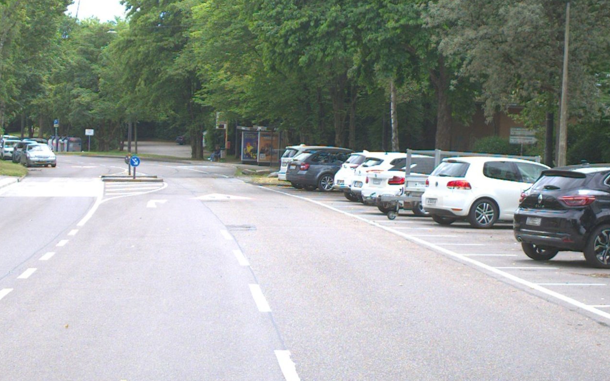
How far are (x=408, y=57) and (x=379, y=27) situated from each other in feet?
4.41

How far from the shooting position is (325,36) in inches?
2267

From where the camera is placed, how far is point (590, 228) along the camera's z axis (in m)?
22.4

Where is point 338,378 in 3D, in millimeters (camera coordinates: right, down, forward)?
(225, 1275, 11273)

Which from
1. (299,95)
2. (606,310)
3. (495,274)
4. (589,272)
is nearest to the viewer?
(606,310)

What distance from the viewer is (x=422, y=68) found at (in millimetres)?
63212

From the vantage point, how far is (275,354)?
12.4m

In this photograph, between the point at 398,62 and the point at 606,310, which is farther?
the point at 398,62

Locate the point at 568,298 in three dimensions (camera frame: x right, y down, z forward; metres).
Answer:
(2.82, 1.15, 17.84)

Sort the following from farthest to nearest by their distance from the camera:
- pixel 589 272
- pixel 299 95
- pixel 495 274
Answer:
1. pixel 299 95
2. pixel 589 272
3. pixel 495 274

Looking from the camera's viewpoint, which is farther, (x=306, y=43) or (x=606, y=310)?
(x=306, y=43)

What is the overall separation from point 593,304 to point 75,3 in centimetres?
6136

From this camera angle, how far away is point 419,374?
11446mm

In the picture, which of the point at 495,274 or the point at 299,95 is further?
the point at 299,95

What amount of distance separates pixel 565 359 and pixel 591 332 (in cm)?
201

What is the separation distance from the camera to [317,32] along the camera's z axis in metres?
54.3

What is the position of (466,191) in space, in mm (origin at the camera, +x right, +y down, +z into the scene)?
(3290, 26, 33871)

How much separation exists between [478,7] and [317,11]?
1192 centimetres

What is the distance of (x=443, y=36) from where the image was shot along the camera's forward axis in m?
52.4

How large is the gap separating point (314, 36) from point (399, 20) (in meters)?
2.88

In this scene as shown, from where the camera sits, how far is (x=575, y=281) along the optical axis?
20107 mm

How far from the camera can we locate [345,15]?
53497mm

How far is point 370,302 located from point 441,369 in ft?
16.9
